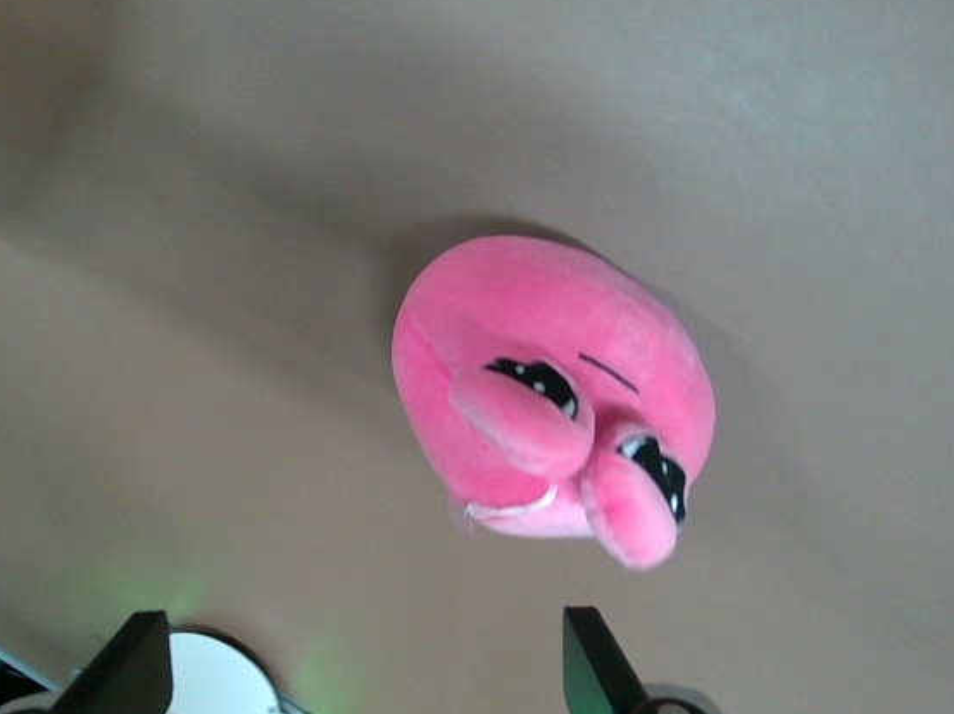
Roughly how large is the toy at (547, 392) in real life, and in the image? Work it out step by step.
Physical size ≈ 17.7 cm
Opposite edges: (391, 351), (711, 436)
Size in pixels = √((711 - 391)² + (436 - 351)²) = 331 px
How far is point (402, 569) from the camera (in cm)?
54.6
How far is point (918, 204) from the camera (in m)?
0.352
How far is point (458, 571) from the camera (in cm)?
53.2
